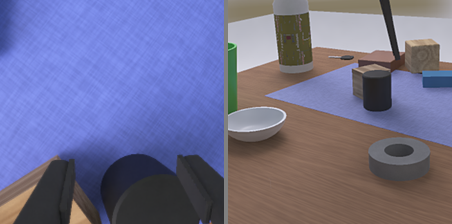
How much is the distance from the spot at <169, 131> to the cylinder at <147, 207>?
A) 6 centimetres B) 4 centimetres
A
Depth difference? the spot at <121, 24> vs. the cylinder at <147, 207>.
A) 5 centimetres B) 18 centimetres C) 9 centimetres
A
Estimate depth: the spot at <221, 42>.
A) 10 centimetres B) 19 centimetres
B
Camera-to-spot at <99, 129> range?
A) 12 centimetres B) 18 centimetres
B
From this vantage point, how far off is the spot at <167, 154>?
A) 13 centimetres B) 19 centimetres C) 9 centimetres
B
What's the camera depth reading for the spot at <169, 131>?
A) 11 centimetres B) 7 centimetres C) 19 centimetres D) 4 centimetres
C
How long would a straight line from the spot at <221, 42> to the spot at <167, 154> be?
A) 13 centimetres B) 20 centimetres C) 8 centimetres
C
